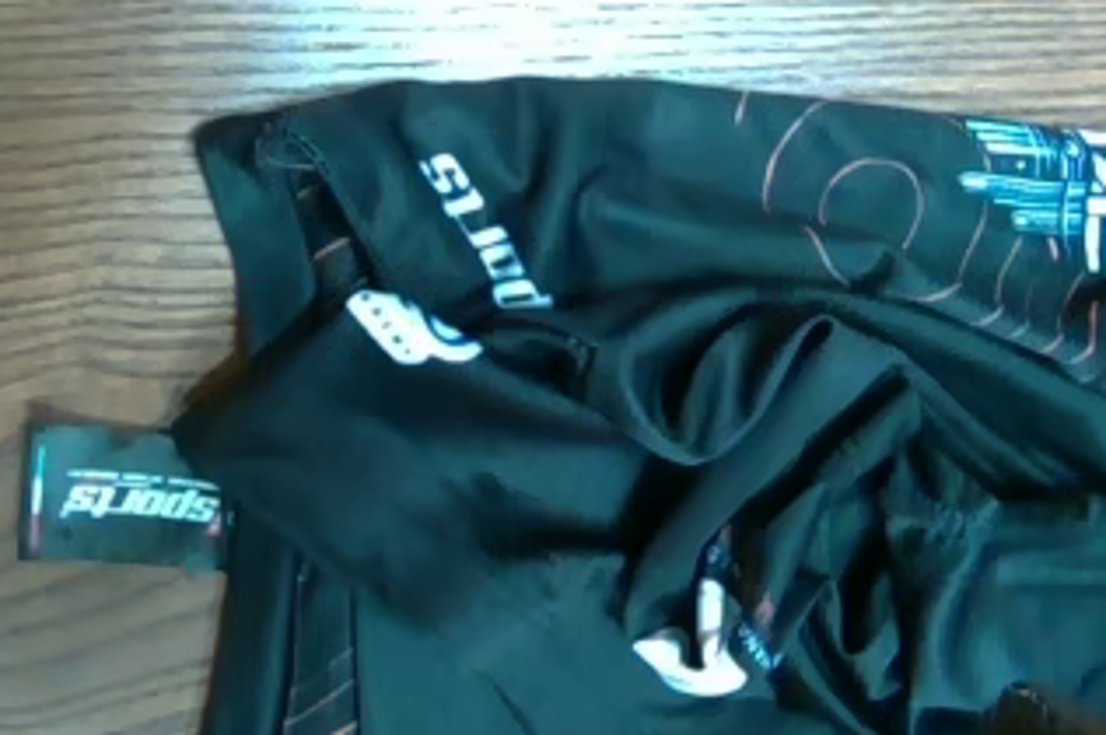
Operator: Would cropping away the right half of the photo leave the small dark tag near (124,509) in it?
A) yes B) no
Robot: A) yes
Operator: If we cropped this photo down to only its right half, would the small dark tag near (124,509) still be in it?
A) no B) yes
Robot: A) no
